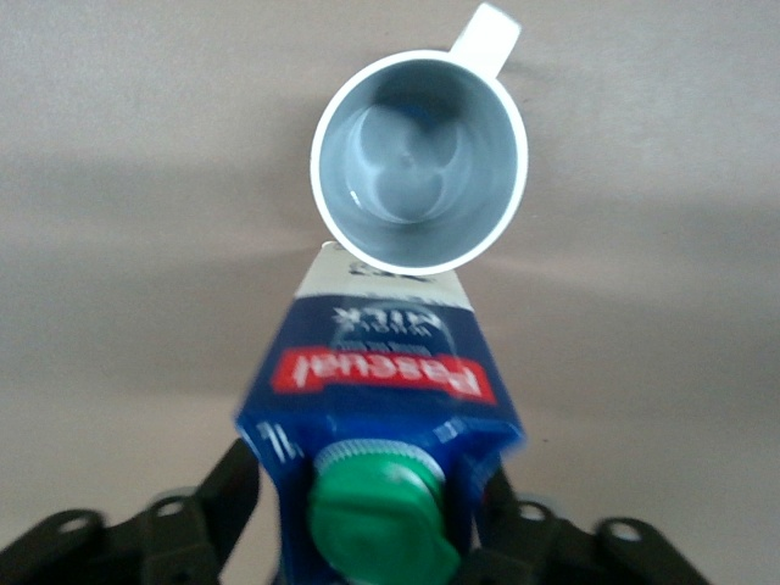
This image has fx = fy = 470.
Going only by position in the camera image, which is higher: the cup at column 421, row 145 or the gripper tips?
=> The cup at column 421, row 145 is higher in the camera image.
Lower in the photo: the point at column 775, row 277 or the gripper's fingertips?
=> The gripper's fingertips are lower in the photo.
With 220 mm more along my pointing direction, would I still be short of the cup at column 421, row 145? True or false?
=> False.
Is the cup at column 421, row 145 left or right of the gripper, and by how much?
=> It's 25 mm right.
